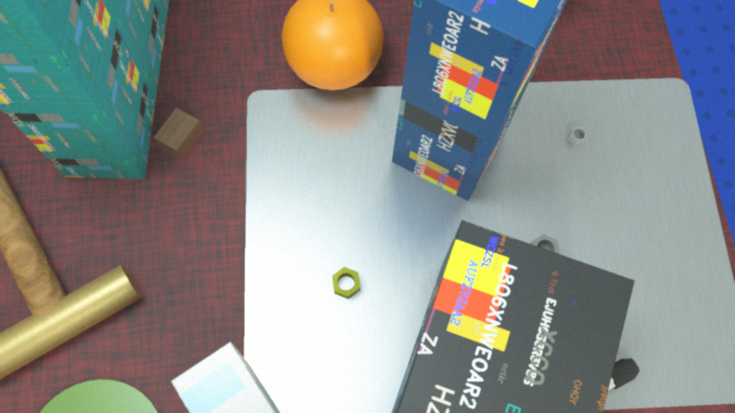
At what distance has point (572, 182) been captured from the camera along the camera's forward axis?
55.9 cm

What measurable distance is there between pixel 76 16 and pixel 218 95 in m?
0.18

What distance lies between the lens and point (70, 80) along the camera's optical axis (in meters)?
0.41

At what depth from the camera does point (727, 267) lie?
1.767 ft

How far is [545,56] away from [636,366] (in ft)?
0.84

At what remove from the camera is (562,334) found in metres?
0.42

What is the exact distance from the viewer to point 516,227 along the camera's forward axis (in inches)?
21.46

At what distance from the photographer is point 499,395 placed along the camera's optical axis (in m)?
0.41

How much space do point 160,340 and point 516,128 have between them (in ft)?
1.02

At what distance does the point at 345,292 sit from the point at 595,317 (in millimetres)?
174

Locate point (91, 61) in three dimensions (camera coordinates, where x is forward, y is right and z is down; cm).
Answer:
(43.3, -16.4, -8.6)

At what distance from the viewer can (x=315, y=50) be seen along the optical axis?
1.718 ft

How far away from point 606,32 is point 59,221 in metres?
0.46

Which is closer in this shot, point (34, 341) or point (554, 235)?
point (34, 341)

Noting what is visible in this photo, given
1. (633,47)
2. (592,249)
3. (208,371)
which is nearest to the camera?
(208,371)

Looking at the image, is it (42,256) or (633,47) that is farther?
(633,47)

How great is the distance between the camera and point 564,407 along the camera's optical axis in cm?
40.5

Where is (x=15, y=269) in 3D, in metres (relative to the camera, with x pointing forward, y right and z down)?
(0.500, -0.242, 0.043)

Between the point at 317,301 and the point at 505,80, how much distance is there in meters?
0.22

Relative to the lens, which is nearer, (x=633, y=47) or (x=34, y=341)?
(x=34, y=341)

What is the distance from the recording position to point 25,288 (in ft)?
1.63

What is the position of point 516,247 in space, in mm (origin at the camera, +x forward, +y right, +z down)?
(437, 89, 24)

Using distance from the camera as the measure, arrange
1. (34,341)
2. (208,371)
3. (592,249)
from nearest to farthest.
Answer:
(208,371)
(34,341)
(592,249)
